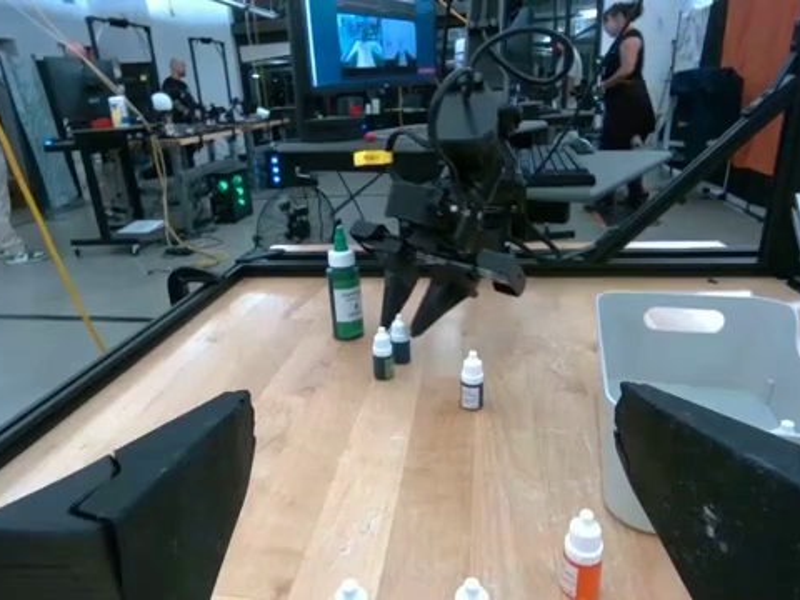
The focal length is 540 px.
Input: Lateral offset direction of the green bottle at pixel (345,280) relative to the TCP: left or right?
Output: Left
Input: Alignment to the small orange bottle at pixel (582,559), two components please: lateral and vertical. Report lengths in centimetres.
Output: Right: 8.7 cm; down: 14.9 cm
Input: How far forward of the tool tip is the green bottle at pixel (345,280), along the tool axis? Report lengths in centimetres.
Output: Around 43.2 cm
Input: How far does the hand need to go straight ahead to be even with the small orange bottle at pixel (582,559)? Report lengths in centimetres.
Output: Around 10.6 cm
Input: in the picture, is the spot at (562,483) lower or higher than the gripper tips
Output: Lower
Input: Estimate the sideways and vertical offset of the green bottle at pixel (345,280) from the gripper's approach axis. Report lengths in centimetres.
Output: Left: 4.8 cm; down: 11.0 cm
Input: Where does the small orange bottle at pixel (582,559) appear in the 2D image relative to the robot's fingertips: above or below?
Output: Below
